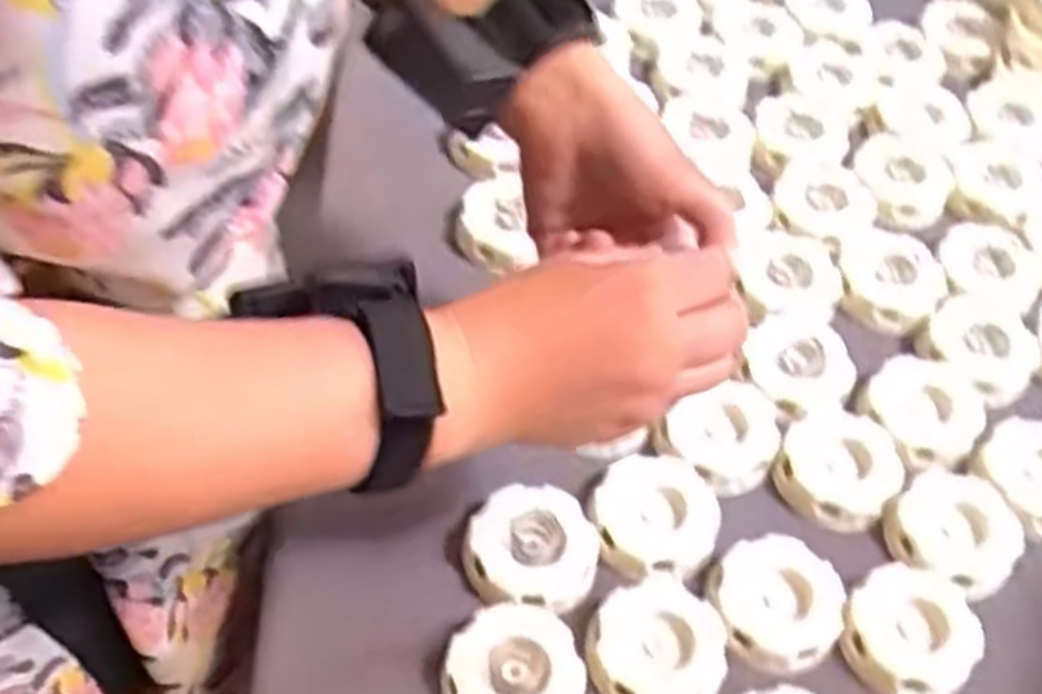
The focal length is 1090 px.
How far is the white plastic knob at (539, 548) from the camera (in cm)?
52.1
